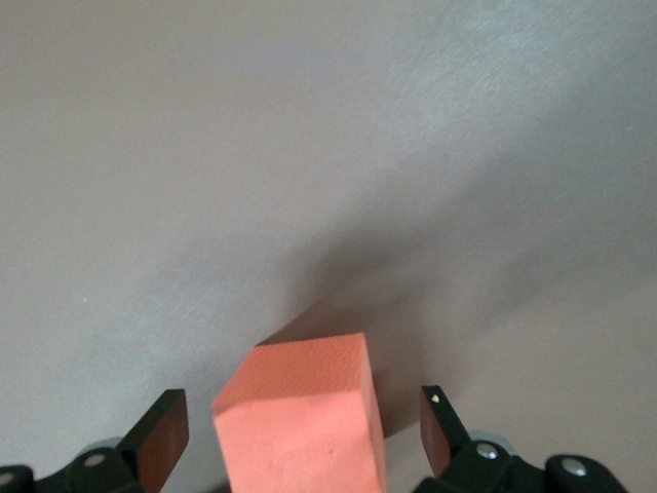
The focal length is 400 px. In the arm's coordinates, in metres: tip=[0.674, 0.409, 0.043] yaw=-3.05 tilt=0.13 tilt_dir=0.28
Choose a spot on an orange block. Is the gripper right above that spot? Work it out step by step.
Orange block: pixel (298, 421)
Where the gripper would land: (304, 392)
Error right in the image ≈ 0.002 m
Error up in the image ≈ 0.004 m
Image right, in the arm's axes = (cos(yaw), sin(yaw)) = (cos(-3.05), sin(-3.05)) = (-0.996, -0.091)
Image up, in the arm's axes = (-sin(yaw), cos(yaw)) = (0.091, -0.996)
Move = error right · image right + error up · image up = 0.002 · (-0.996, -0.091) + 0.004 · (0.091, -0.996) = (-0.002, -0.004) m
Goal = tip + move = (0.674, 0.409) + (-0.002, -0.004) = (0.672, 0.405) m
Length of the move = √((-0.002)² + (-0.004)²) = 0.004 m
Lined up (within 0.02 m)? 0.004 < 0.02, so yes
